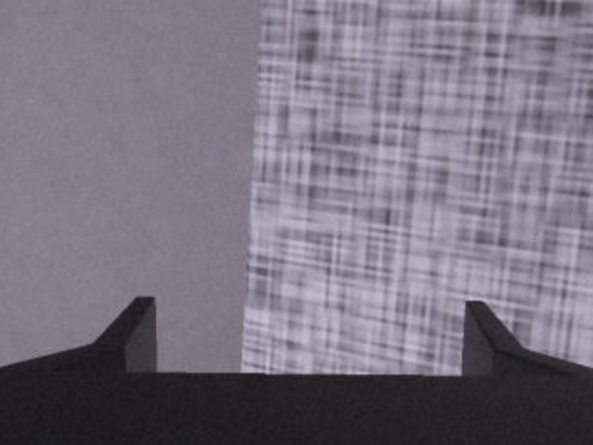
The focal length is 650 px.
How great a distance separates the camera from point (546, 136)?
0.615 feet

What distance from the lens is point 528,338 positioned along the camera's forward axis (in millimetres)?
202

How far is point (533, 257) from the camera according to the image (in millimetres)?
197

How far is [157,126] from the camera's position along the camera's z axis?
1323mm

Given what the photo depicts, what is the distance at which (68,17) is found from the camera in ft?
4.42

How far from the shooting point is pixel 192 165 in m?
1.31

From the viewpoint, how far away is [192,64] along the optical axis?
126.6cm
